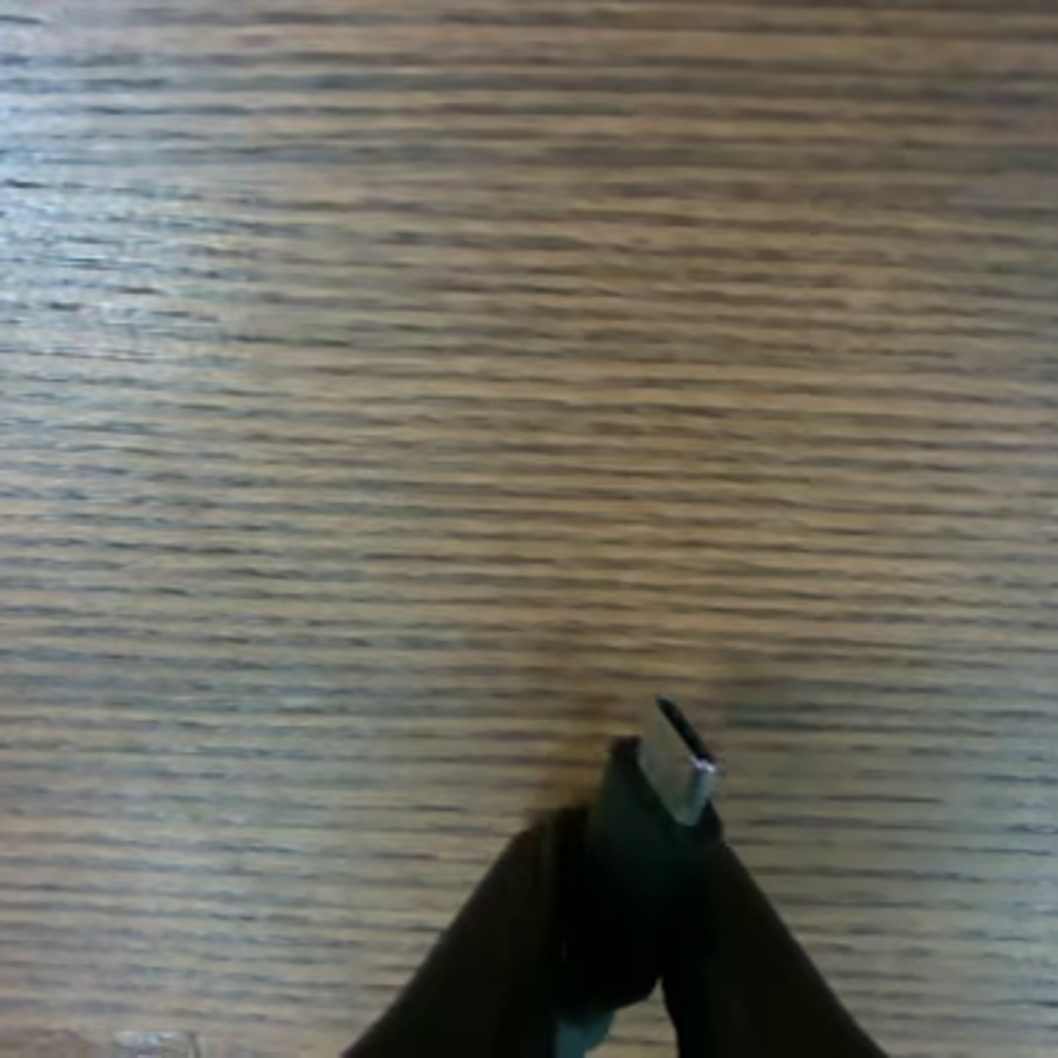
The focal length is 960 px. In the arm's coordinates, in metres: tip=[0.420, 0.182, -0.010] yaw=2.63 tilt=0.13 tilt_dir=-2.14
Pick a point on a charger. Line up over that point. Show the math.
Charger: pixel (677, 777)
Going straight down, the gripper lands at: (620, 877)
Offset right in the image: about 0.006 m
Offset up in the image: about 0.015 m
Image right, in the arm's axes = (cos(yaw), sin(yaw)) = (cos(2.63), sin(2.63)) = (-0.872, 0.490)
Image up, in the arm's axes = (-sin(yaw), cos(yaw)) = (-0.490, -0.872)
Move = offset right * image right + offset up * image up = 0.006 * (-0.872, 0.490) + 0.015 * (-0.490, -0.872) = (-0.013, -0.010) m
New position = tip + move = (0.420, 0.182) + (-0.013, -0.010) = (0.407, 0.172) m
Length of the move = sqrt((-0.013)^2 + (-0.010)^2) = 0.016 m
Lined up before moving (within 0.02 m)? 0.016 < 0.02, so yes
